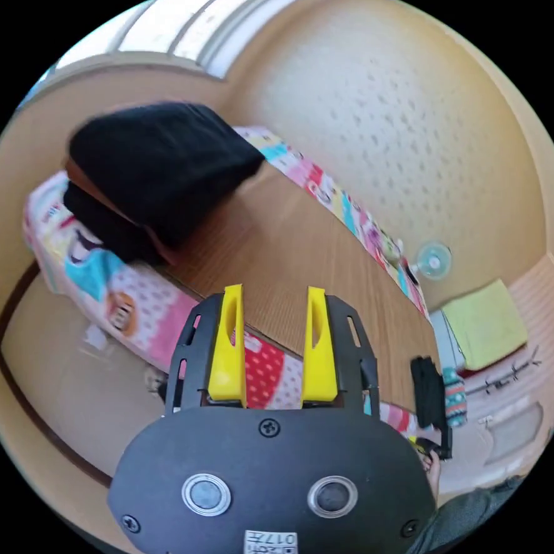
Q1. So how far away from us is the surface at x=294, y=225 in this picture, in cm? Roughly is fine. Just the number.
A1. 57

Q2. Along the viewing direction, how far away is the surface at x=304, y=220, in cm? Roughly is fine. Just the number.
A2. 64

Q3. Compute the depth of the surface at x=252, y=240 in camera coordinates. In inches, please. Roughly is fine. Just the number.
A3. 17

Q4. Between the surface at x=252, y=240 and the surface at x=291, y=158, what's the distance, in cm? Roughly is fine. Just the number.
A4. 95

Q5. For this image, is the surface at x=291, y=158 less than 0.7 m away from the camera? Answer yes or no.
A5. No

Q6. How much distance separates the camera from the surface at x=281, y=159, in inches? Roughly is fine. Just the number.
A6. 36

